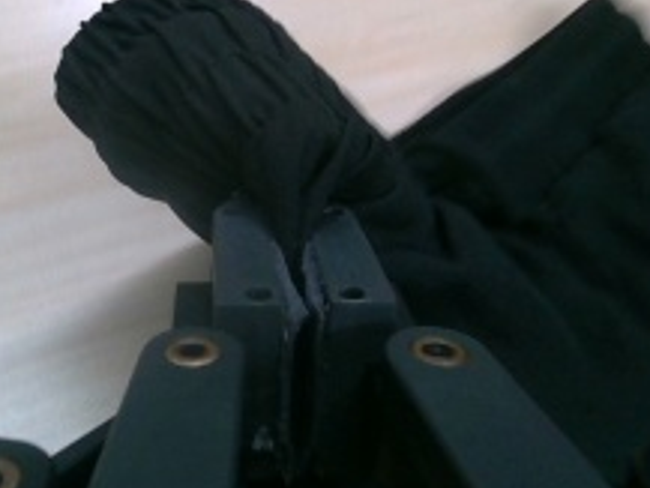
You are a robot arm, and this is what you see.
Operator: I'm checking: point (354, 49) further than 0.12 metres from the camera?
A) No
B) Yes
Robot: B
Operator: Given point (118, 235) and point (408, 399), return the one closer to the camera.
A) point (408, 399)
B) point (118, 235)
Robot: A
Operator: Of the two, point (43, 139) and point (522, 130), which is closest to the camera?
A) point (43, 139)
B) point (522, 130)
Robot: A
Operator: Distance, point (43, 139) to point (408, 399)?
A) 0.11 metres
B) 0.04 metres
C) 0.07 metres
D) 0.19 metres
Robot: D
